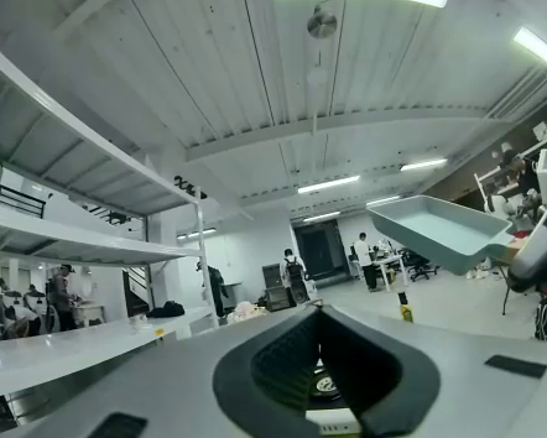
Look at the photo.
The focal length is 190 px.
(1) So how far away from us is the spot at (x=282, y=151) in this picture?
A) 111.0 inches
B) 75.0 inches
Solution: A
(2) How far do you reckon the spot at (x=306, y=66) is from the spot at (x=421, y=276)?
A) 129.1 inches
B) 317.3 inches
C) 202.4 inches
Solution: C
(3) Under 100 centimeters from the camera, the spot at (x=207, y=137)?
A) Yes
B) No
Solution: B
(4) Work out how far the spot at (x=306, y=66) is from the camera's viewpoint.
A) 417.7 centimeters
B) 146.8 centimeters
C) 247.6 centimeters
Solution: B
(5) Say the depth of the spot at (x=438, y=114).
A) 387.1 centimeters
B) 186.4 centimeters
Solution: B
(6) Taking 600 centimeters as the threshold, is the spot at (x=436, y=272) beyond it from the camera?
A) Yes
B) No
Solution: B
